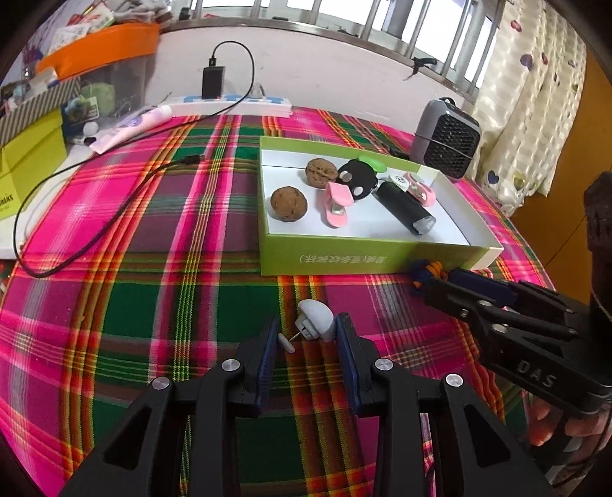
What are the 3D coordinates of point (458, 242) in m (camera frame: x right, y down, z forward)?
(0.173, -0.019, 0.225)

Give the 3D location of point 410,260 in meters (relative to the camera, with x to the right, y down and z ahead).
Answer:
(0.076, 0.001, 0.160)

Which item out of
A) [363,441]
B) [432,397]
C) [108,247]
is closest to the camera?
[432,397]

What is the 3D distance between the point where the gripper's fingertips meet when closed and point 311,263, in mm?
35

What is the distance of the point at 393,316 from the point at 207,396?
4.94 inches

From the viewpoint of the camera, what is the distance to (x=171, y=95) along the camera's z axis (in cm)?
40.6

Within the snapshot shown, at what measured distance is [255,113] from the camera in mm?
357

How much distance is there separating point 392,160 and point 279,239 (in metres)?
0.21

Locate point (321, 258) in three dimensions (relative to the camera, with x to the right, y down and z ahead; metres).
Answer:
(0.010, -0.001, 0.140)

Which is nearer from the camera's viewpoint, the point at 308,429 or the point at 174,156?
the point at 308,429

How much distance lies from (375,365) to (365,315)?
2.76 inches

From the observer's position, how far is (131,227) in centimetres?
14.8

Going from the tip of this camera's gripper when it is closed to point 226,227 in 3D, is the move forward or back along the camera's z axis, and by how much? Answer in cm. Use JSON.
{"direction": "forward", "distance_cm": 3.7}

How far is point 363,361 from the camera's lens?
3.12 inches

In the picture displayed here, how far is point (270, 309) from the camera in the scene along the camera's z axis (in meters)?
0.13

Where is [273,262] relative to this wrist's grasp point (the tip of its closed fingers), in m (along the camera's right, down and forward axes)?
(-0.018, -0.033, 0.005)

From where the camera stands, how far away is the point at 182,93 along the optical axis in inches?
16.23

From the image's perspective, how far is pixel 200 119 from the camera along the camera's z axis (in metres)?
0.31

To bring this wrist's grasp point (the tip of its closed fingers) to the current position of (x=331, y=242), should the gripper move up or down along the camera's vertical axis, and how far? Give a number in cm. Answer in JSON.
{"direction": "up", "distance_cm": 4.4}

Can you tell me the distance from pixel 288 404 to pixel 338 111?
64.3 centimetres

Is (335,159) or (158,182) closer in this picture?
(158,182)

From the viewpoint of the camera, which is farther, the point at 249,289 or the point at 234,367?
the point at 249,289

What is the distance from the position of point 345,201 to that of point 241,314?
11.2 centimetres

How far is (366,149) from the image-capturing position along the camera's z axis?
345mm

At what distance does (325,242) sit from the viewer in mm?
129

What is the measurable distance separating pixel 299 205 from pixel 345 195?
40mm

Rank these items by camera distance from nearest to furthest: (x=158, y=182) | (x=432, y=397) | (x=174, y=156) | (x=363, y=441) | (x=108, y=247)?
(x=432, y=397)
(x=363, y=441)
(x=108, y=247)
(x=158, y=182)
(x=174, y=156)
